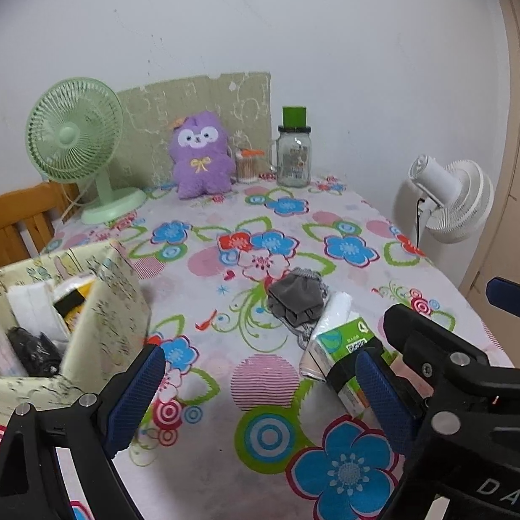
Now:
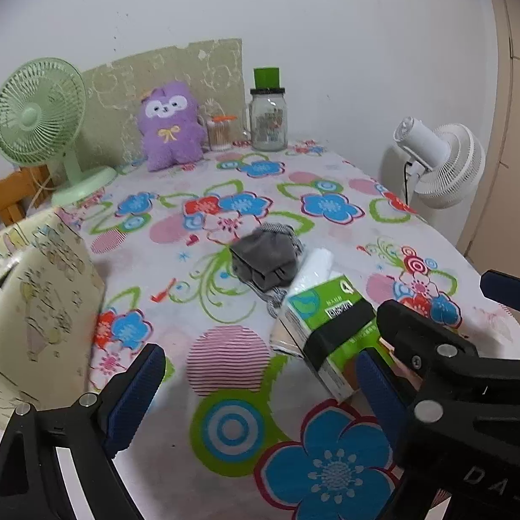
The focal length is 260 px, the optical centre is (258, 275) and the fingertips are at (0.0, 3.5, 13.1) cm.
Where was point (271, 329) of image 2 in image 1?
[301, 358]
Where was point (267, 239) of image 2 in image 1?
[299, 283]
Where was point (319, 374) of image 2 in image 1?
[339, 395]
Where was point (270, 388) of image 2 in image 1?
[299, 405]
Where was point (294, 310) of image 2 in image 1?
[322, 345]
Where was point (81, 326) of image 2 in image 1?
[135, 348]
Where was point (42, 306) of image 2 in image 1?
[110, 332]
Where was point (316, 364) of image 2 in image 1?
[337, 388]
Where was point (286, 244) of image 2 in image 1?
[316, 289]
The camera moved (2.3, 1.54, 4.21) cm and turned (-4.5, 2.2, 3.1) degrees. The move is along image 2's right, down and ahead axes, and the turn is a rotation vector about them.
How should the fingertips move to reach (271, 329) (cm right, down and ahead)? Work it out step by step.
In image 1: (301, 358)
Lens distortion: too large to triangulate
Estimated depth ≈ 17.7 cm
Right of the camera = (x - centre x) × depth / focal length = (271 - 258) × 17.7 / 260 = 0.9 cm
Down from the camera = (y - centre y) × depth / focal length = (329 - 275) × 17.7 / 260 = 3.7 cm
Offset = (right, down, depth) - fingertips = (0.9, 3.7, 17.7) - (0.0, 3.5, 13.1) = (0.9, 0.2, 4.6) cm
Between the fingers? no
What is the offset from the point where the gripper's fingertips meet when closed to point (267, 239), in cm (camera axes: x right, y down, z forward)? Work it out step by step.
In image 1: (299, 283)
Lens distortion: small
With the camera's turn undone = (299, 283) rotated by (4.5, -2.2, -3.1) degrees = (289, 261)
Parallax in x = 289 - 267 = 22 px
Pixels from centre = 289 - 258 = 31 px
Depth = (focal length × move right - pixels from centre × move ahead) / parallax = (260 × 2.3 - 31 × 4.21) / 22 = (598 - 130.51) / 22 = 467.49 / 22 = 21.2 cm
Right of the camera = (x - centre x) × depth / focal length = (267 - 258) × 21.2 / 260 = 0.7 cm
Down from the camera = (y - centre y) × depth / focal length = (239 - 275) × 21.2 / 260 = -2.9 cm
Offset = (right, down, depth) - fingertips = (0.7, -2.9, 21.2) - (0.0, 3.5, 13.1) = (0.7, -6.4, 8.1) cm
Between the fingers? no
